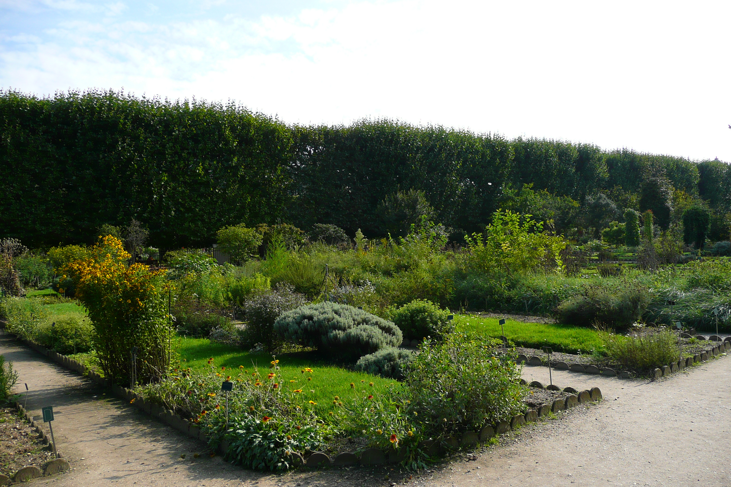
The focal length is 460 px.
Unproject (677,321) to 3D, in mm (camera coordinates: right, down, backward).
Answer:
(4705, 1169, -6945)

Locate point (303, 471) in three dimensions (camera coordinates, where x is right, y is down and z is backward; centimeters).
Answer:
(-46, 167, -337)

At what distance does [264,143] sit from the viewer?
19891 mm

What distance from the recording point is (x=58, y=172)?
51.9 feet

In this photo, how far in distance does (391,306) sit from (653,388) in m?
4.50

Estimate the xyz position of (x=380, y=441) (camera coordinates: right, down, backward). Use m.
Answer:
(0.11, 1.46, -3.40)

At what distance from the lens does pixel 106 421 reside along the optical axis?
4.51 meters

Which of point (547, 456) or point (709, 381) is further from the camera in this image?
point (709, 381)

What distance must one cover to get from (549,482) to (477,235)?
29.7 feet

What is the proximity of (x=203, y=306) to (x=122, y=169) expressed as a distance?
992 cm

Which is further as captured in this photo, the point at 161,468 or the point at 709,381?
the point at 709,381

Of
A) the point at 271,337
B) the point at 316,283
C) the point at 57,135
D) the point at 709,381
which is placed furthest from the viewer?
the point at 57,135

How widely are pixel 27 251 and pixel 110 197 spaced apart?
3085 millimetres

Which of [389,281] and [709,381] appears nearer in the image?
[709,381]

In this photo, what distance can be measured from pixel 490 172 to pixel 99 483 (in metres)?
23.3

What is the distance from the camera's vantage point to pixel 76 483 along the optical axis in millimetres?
3236

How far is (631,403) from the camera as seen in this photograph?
463 centimetres

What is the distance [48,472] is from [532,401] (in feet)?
13.6

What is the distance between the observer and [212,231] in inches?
730

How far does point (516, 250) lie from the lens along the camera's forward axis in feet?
36.3

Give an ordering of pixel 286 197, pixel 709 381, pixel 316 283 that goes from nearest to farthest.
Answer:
pixel 709 381, pixel 316 283, pixel 286 197

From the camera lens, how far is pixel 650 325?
8.02 m

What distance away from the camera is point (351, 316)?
6.55 meters
